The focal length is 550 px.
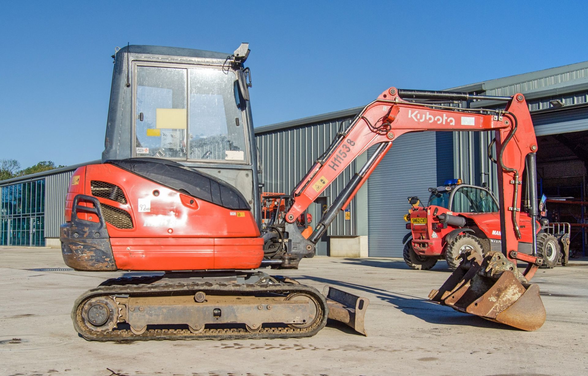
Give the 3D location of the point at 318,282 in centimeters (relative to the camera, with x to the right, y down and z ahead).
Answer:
(53, 201, 1166)

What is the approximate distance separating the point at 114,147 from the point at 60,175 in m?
42.0

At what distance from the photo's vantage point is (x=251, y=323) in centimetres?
560

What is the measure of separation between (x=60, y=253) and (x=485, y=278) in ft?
96.6

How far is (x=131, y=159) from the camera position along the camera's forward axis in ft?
18.8

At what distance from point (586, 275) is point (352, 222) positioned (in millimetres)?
11795

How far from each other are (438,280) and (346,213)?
12527 mm

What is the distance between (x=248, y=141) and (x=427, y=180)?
1754cm

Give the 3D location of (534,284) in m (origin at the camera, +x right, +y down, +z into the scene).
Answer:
(2.72, 1.09, 6.18)

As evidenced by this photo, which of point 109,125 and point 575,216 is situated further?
point 575,216

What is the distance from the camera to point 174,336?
5594 mm

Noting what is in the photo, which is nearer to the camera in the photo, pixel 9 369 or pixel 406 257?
pixel 9 369

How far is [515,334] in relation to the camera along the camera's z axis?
20.2 feet

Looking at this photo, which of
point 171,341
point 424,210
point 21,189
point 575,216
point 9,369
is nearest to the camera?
point 9,369

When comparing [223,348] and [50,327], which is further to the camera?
[50,327]

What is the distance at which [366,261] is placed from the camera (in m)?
21.5

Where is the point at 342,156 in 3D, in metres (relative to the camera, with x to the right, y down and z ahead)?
(0.63, -0.41, 7.18)

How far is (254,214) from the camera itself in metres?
5.94

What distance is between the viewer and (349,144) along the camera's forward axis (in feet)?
23.8

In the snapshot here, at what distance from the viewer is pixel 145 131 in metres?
5.82

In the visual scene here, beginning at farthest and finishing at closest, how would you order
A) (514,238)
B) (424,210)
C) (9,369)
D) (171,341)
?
(424,210) > (514,238) > (171,341) > (9,369)

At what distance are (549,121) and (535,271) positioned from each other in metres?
12.9

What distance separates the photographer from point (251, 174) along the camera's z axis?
19.5 feet
